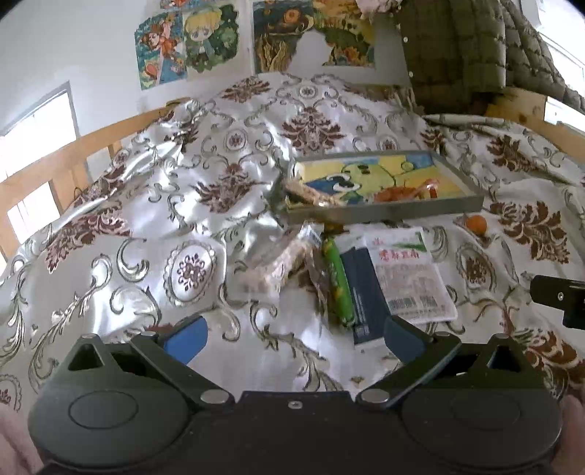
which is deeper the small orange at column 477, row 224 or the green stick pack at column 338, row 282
the small orange
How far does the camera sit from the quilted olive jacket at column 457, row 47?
55.7 centimeters
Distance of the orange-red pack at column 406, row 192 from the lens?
43.0 centimeters
